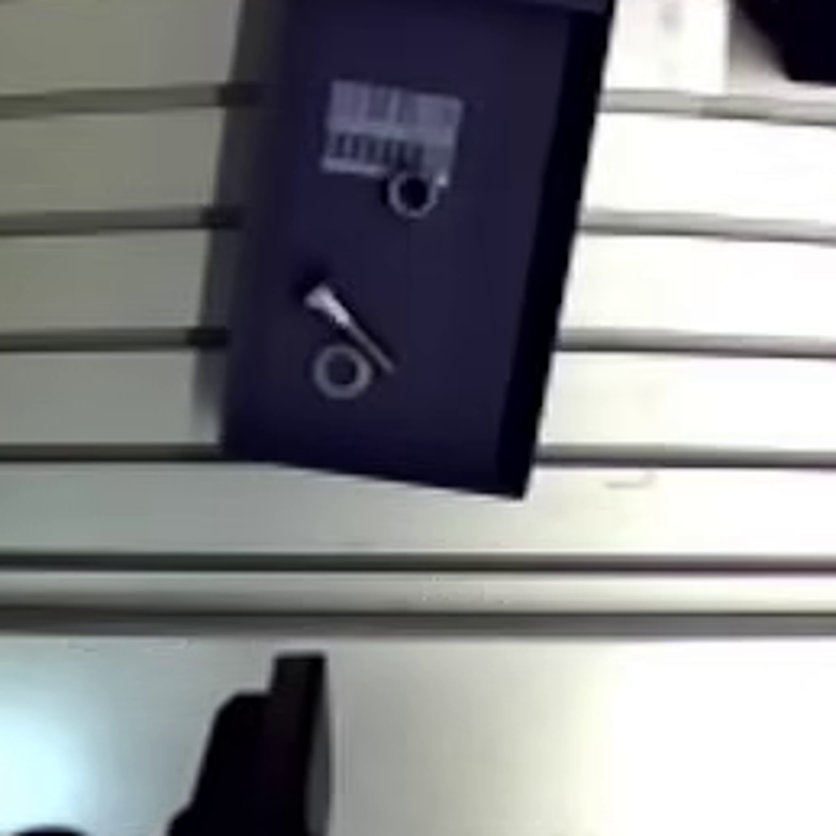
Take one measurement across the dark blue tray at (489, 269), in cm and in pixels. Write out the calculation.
True size ~ 12.7 cm
Edge pixels: (251, 191), (574, 238)
Apparent size = sqrt((574 - 251)**2 + (238 - 191)**2) = 326 px
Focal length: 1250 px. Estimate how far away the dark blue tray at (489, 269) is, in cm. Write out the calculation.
Distance from the camera = focal length * true size / apparent size = 1250 * 12.7 / 326 = 48.7 cm
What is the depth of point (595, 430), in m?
0.52
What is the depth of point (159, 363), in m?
0.51
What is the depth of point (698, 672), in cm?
55.0
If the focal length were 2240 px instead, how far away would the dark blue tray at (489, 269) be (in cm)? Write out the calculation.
Distance from the camera = focal length * true size / apparent size = 2240 * 12.7 / 326 = 87.3 cm
